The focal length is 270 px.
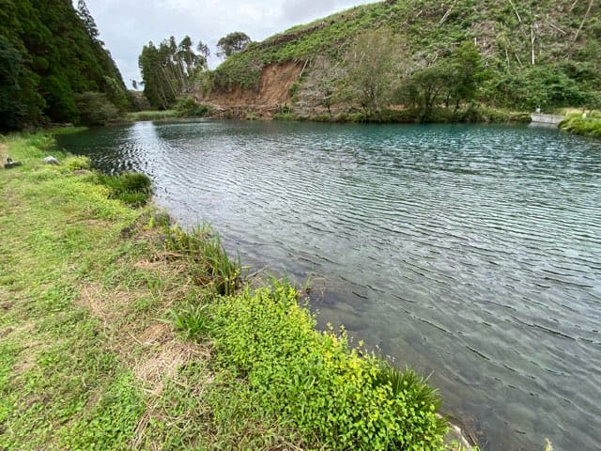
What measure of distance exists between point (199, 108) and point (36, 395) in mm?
75785

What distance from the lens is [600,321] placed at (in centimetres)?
480

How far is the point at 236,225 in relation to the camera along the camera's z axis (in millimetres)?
9367

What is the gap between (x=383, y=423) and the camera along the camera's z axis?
8.50 ft

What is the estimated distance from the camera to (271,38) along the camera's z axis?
69125mm

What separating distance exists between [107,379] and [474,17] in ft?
207

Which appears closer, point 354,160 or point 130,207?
point 130,207

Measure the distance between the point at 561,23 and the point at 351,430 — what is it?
60.7 metres

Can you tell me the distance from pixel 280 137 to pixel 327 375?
2921 centimetres

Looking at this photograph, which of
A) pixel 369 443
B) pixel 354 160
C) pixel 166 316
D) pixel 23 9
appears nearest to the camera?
pixel 369 443

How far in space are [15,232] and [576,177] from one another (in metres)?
20.9

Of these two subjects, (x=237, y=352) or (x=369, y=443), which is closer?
(x=369, y=443)

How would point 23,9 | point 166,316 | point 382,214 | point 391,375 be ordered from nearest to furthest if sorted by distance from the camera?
1. point 391,375
2. point 166,316
3. point 382,214
4. point 23,9

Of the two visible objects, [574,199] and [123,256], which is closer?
[123,256]

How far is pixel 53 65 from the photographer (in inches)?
1645

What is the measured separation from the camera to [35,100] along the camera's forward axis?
3186 centimetres

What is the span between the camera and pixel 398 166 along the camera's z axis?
611 inches

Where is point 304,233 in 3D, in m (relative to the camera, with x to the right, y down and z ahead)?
(0.13, 0.25, 8.48)

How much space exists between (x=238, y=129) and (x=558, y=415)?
42.4 meters

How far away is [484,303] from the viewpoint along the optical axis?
527cm

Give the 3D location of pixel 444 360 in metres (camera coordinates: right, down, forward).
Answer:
(2.23, 2.09, 4.18)

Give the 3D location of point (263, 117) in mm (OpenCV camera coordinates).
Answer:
(-7654, -22188, 55594)

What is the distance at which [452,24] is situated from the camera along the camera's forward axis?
45750 mm
